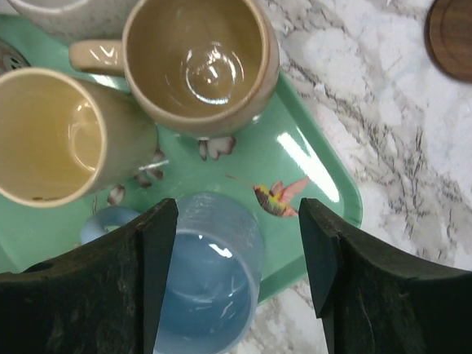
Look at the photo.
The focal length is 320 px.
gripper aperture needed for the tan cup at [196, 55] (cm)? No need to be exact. It's about 9 centimetres across.
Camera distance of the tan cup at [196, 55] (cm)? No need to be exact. It's roughly 25 centimetres from the lens.
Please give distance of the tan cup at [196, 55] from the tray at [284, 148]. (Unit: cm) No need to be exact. About 11 centimetres apart.
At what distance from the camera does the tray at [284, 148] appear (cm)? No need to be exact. 28 centimetres from the camera.
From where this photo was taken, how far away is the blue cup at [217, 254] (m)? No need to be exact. It's about 0.29 metres away.
